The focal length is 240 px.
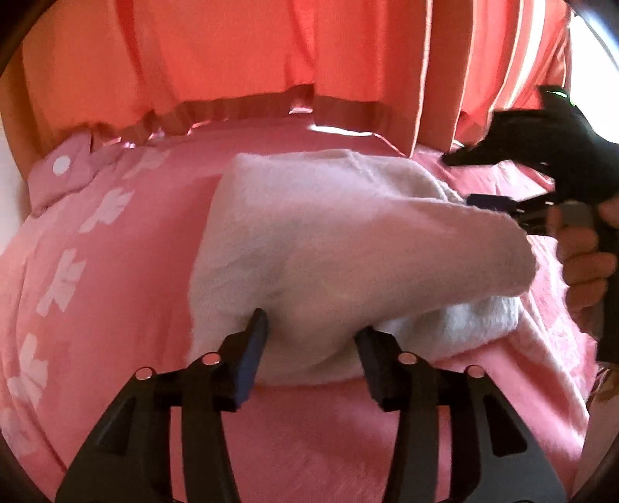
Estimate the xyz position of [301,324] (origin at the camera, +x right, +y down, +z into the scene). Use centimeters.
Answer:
(-0.3, 3.5, 11.2)

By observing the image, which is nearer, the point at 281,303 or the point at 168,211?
the point at 281,303

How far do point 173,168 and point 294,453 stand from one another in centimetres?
40.4

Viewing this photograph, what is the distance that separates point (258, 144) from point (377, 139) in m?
0.233

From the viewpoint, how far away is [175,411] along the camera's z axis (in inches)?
4.79

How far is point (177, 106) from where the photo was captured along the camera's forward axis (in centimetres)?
35.8

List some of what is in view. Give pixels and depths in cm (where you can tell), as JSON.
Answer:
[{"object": "pink bedspread", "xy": [127, 278], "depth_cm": 19.2}, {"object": "white fluffy cloth", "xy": [332, 240]}]

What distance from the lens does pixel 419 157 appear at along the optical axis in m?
0.373

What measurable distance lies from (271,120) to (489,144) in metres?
0.436

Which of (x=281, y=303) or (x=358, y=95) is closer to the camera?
(x=281, y=303)

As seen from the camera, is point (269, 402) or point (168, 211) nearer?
point (269, 402)

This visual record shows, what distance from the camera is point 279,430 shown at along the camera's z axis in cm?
12.3

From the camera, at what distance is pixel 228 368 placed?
0.236ft

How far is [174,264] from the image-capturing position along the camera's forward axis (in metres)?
0.209

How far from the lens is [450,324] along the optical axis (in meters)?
0.132

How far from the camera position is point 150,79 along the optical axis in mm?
273

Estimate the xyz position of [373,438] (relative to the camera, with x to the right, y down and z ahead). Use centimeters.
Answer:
(4.5, 12.5, 11.9)

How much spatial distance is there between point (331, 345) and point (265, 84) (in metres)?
0.455
